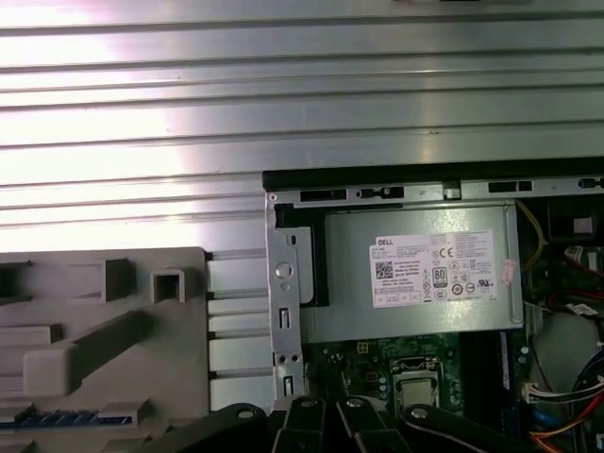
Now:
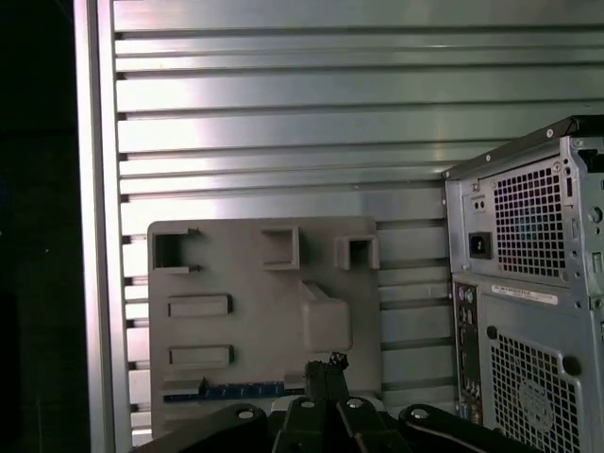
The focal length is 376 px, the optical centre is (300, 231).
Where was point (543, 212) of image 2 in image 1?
hidden
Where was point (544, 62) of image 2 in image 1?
[383, 91]
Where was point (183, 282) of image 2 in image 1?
[15, 312]
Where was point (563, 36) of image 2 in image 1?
[404, 64]
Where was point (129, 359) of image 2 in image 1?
out of view
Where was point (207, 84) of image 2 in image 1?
[44, 120]
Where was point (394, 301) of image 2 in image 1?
[226, 330]
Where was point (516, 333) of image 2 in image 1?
hidden
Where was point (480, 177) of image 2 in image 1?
hidden
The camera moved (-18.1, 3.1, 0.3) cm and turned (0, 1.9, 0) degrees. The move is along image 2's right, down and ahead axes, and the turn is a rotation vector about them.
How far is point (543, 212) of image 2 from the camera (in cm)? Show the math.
In image 1: hidden, so can't triangulate
Estimated depth ≈ 25.4 cm
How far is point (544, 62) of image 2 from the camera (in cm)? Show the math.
In image 1: (383, 91)
Lens distortion: small
With the camera's turn undone = (383, 91) rotated by (0, -1.9, 0) degrees = (370, 92)
Parallax in x = 370 − 544 = -174 px
Pixels from centre = 370 − 300 = 70 px
Depth = (focal length × move right − pixels from centre × move ahead) / parallax = (376 × (-18.1) − 70 × 0.3) / (-174) = (-6805.6 − 21) / (-174) = -6826.6 / (-174) = 39.2 cm
